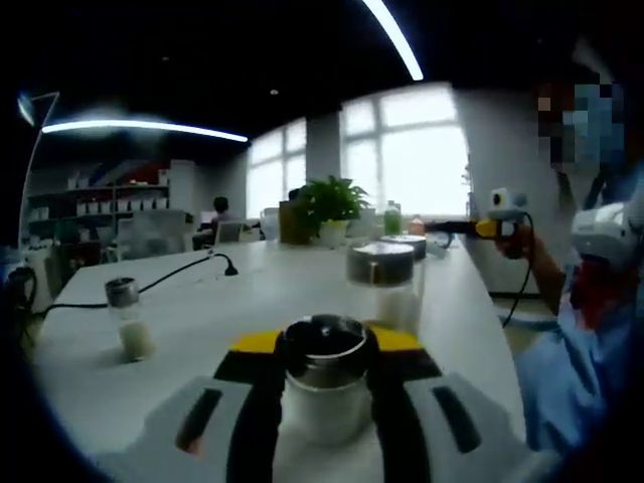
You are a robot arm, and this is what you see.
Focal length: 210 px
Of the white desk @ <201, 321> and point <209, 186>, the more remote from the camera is point <209, 186>.
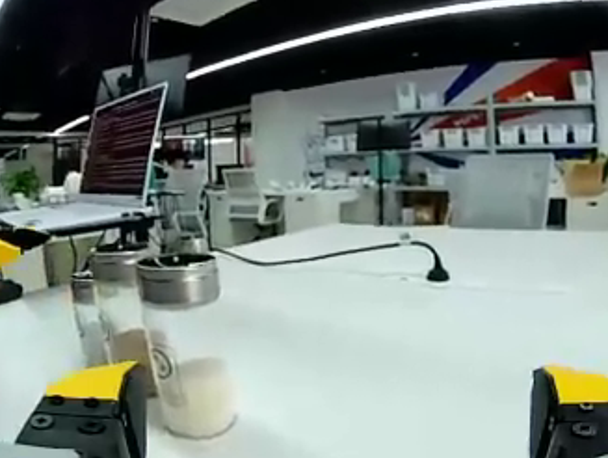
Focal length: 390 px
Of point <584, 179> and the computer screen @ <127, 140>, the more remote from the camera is point <584, 179>.
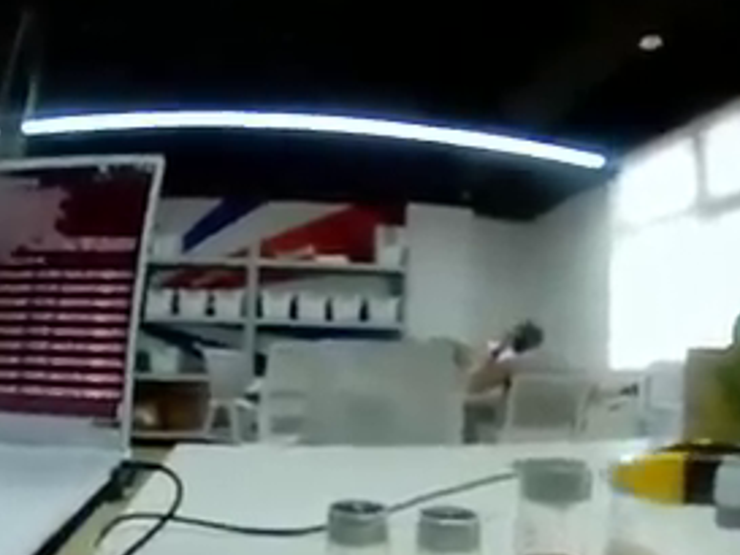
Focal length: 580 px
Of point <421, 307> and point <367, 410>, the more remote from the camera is point <421, 307>.
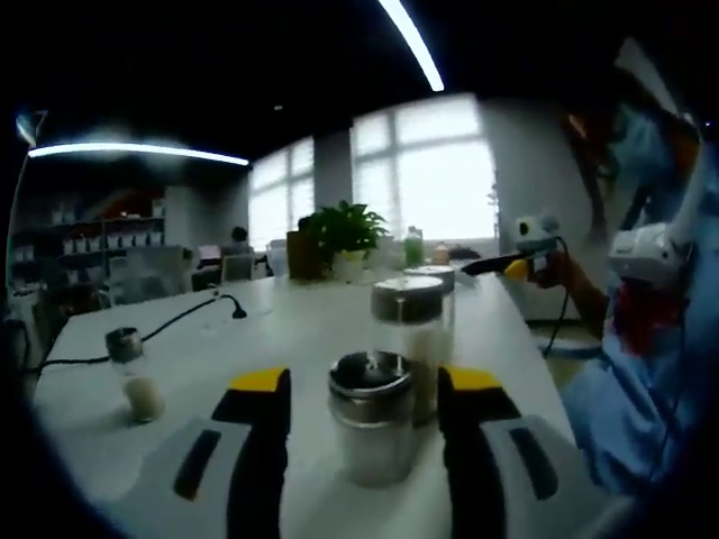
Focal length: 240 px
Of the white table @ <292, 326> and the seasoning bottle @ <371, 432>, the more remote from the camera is the white table.
